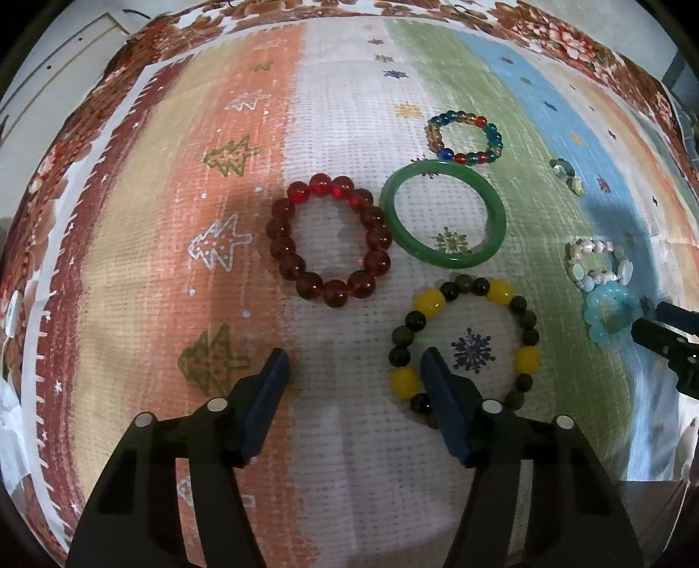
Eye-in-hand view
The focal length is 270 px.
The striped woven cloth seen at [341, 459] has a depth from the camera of 10 cm.
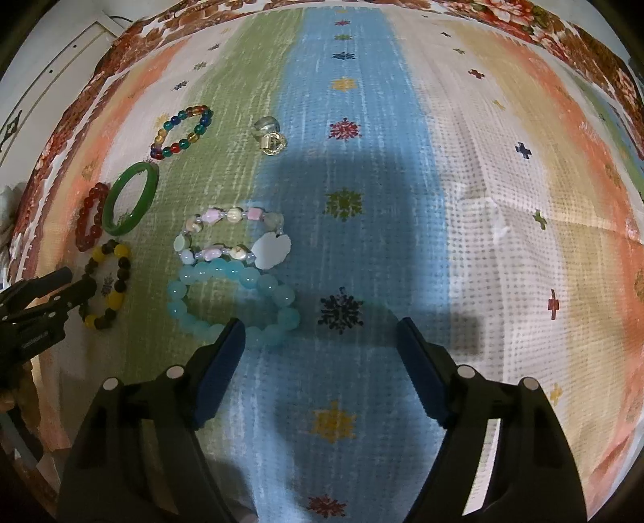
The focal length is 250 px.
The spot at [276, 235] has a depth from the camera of 13 cm.
